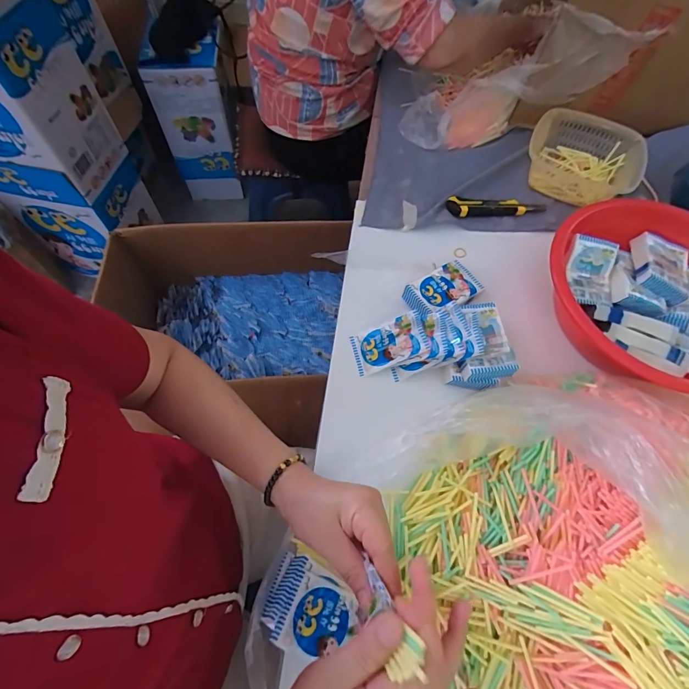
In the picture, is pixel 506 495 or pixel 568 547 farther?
pixel 506 495

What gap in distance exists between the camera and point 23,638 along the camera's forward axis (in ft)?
0.664

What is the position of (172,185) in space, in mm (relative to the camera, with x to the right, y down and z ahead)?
(-661, -610, 1444)

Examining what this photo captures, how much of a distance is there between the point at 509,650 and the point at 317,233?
70.5 centimetres

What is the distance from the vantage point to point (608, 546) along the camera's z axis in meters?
0.367

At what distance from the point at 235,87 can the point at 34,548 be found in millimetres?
1562

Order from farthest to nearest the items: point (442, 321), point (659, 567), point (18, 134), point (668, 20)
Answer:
point (18, 134) > point (668, 20) > point (442, 321) > point (659, 567)

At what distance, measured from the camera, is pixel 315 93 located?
0.808m

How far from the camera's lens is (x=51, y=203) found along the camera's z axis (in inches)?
38.43

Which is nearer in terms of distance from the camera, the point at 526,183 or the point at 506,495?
the point at 506,495

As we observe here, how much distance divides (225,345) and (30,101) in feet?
2.019

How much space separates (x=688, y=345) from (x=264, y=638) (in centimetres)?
65.5

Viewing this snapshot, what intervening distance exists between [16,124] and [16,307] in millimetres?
854

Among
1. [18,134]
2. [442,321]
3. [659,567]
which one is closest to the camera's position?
[659,567]

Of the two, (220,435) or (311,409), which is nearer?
(220,435)

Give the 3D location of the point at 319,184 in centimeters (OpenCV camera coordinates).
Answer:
(-6.9, -44.2, 103.9)

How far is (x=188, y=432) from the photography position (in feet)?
1.300

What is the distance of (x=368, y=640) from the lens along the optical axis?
9.36 inches

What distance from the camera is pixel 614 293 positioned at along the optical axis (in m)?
0.543

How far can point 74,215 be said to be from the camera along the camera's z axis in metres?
1.002

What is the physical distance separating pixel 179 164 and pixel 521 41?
1.124 m

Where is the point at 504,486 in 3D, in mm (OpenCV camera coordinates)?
(182, 162, 429)

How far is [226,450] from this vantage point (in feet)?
1.259
